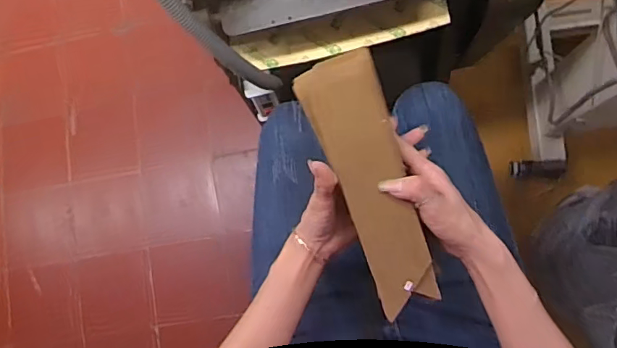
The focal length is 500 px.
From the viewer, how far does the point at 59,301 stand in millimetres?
1254

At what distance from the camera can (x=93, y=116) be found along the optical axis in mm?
1326

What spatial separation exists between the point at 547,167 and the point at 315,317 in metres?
0.72

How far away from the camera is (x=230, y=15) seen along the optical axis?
0.68 m

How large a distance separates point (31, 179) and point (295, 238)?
106.1cm

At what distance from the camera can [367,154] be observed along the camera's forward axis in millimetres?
453

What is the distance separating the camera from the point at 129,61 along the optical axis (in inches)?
52.83

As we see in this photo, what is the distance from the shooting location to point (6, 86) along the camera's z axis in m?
1.37

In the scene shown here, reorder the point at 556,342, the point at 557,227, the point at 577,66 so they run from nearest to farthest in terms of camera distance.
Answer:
the point at 556,342
the point at 577,66
the point at 557,227

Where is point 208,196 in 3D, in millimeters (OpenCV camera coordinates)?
(-252, 56, 1265)

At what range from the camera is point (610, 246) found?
89.8cm

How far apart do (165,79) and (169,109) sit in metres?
0.09

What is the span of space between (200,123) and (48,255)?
20.01 inches

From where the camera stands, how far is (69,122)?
1.33 m

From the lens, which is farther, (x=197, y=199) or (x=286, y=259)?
(x=197, y=199)

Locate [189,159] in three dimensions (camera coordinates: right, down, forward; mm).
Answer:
(-303, -38, 1273)

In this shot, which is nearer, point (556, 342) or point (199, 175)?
point (556, 342)

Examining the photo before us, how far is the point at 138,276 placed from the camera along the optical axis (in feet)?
4.16

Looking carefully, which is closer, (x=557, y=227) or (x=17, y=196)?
(x=557, y=227)

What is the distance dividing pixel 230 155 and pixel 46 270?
21.57 inches

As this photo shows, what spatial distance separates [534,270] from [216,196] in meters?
0.75

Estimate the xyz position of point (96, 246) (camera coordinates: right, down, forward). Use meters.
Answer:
(-0.541, 0.184, 1.277)

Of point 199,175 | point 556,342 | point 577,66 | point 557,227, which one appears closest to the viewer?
point 556,342
